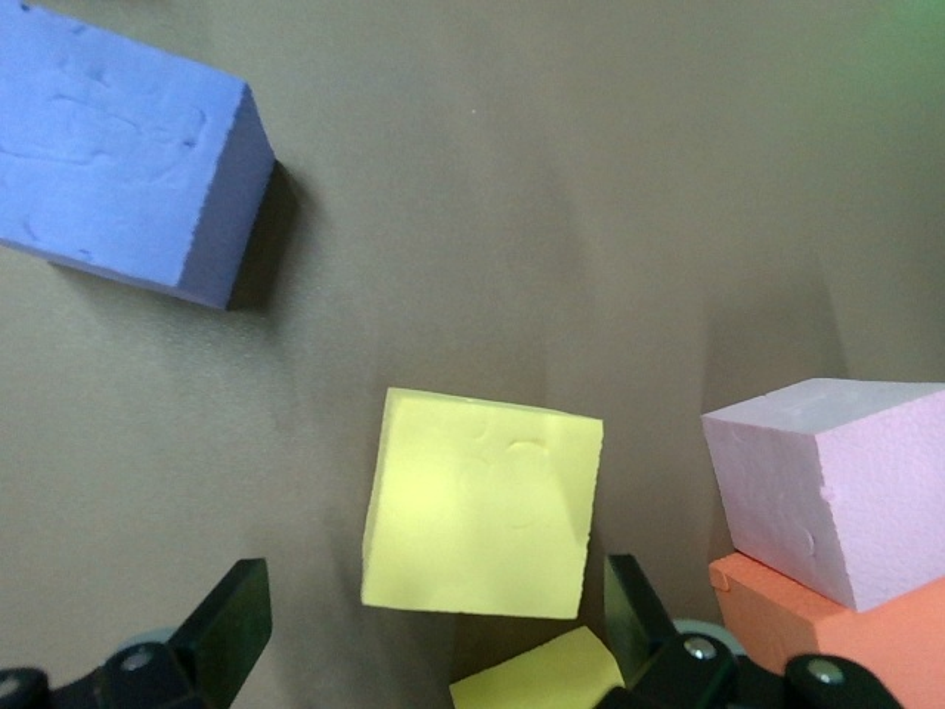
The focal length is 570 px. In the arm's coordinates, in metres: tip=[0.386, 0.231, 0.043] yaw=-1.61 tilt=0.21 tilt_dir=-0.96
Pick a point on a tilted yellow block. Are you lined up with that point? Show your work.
Tilted yellow block: pixel (482, 504)
Where the gripper would land: (438, 565)
Gap right in the picture ≈ 0.012 m
Gap up in the picture ≈ 0.018 m
Picture right, in the arm's axes = (cos(yaw), sin(yaw)) = (cos(-1.61), sin(-1.61)) = (-0.039, -0.999)
Picture up, in the arm's axes = (-sin(yaw), cos(yaw)) = (0.999, -0.039)
Move = gap right × picture right + gap up × picture up = 0.012 × (-0.039, -0.999) + 0.018 × (0.999, -0.039) = (0.018, -0.013) m
Target = tip + move = (0.386, 0.231) + (0.018, -0.013) = (0.404, 0.218) m
Length of the move = √(0.018² + (-0.013)²) = 0.022 m
Lined up (within 0.02 m)? 0.022 ≥ 0.02, so no
